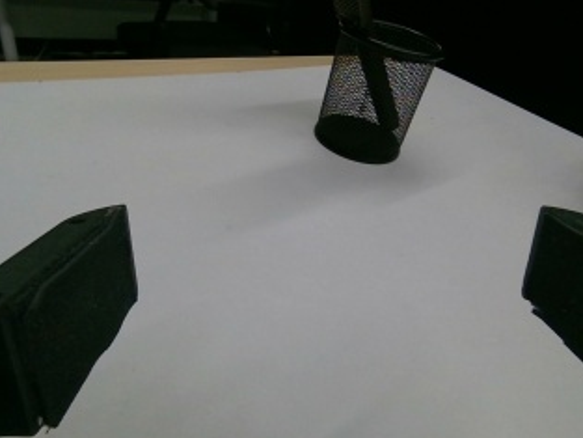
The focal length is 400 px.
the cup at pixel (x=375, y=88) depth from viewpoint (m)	0.315
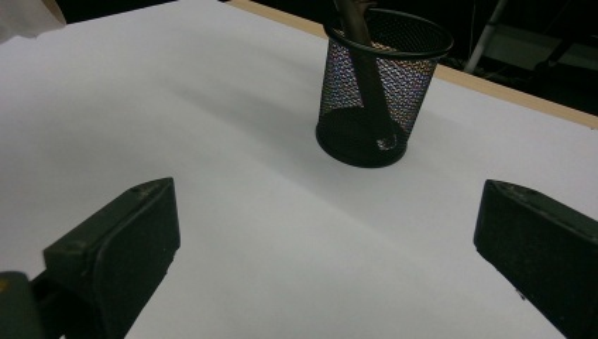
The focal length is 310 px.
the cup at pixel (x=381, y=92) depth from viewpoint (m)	0.210
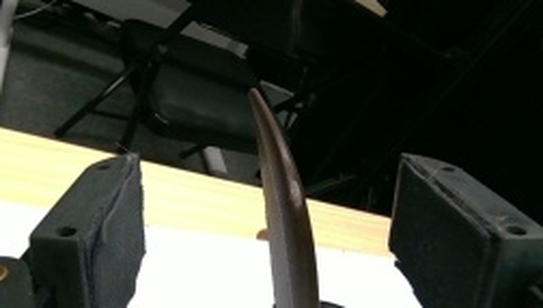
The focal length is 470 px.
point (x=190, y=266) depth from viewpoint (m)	0.329
